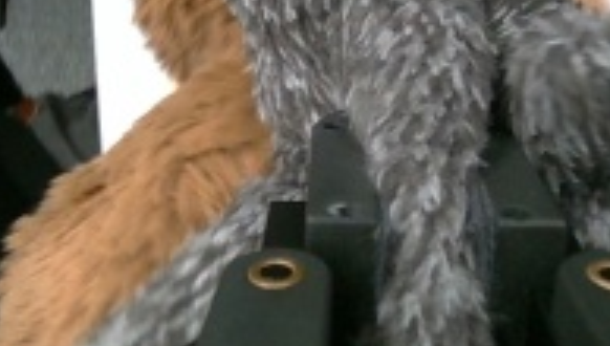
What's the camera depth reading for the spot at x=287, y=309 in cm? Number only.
6.8
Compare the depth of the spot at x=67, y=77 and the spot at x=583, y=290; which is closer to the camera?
spot at x=583, y=290
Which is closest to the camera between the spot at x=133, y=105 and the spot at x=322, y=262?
spot at x=322, y=262
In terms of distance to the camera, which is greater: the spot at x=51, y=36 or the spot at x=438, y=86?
spot at x=51, y=36
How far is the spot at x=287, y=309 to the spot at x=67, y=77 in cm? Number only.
123.5
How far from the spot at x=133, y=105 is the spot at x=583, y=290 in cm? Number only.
23.4
